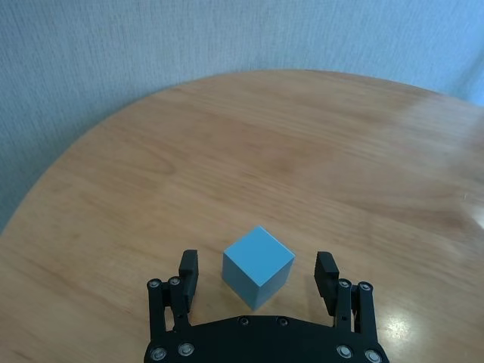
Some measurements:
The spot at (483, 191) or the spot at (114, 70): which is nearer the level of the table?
the spot at (483, 191)
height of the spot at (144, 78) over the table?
roughly 1.6 cm
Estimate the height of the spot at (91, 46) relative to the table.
roughly 6.2 cm
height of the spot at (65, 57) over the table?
roughly 5.5 cm
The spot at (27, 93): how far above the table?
roughly 2.7 cm
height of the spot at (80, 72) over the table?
roughly 3.7 cm
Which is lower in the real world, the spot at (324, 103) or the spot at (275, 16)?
the spot at (324, 103)
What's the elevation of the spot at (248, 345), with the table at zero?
roughly 7.0 cm
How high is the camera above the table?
roughly 17.4 cm
